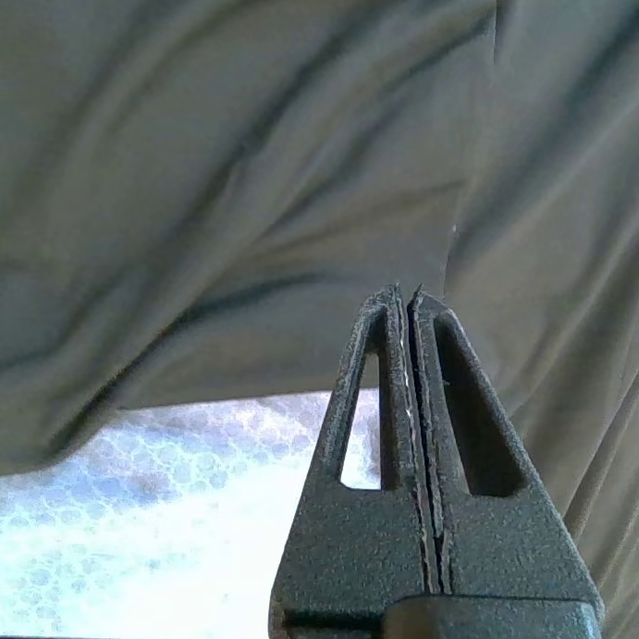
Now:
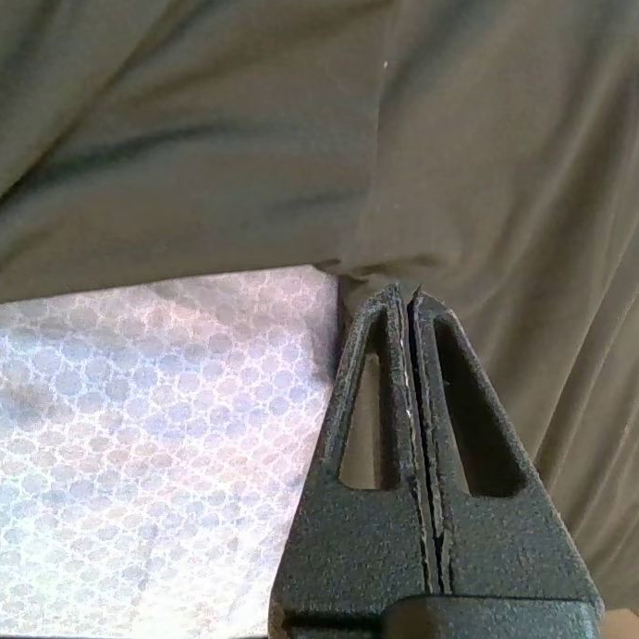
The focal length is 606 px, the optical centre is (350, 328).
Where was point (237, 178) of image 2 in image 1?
[333, 316]
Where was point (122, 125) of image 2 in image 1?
[251, 273]
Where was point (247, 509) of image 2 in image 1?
hidden
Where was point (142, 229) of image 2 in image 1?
[258, 355]
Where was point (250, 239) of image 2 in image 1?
[338, 363]
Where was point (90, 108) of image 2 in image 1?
[230, 261]
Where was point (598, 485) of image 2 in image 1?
[603, 573]
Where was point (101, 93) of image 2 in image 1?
[240, 251]
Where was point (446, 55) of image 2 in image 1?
[501, 219]
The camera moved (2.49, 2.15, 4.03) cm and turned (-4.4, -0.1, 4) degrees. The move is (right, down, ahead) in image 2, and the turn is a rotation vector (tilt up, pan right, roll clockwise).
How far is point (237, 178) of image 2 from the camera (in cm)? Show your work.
Match in image 1: (333, 316)
Lens distortion: small
Without the rotation = (333, 316) rotated by (4.4, 0.1, -4) degrees = (332, 271)
Disparity in x = 332 − 237 = 95 px
Pixels from centre = 332 − 350 = -18 px
Depth = (focal length × move right − pixels from centre × move ahead) / disparity = (606 × 2.49 − (-18) × 4.03) / 95 = (1508.94 − (-72.54)) / 95 = 1581.48 / 95 = 16.6 cm
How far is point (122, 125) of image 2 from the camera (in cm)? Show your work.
Match in image 1: (251, 273)
Lens distortion: small
Without the rotation = (251, 273) rotated by (4.4, 0.1, -4) degrees = (246, 233)
Disparity in x = 246 − 122 = 124 px
Pixels from centre = 246 − 350 = -104 px
Depth = (focal length × move right − pixels from centre × move ahead) / disparity = (606 × 2.49 − (-104) × 4.03) / 124 = (1508.94 − (-419.12)) / 124 = 1928.06 / 124 = 15.5 cm
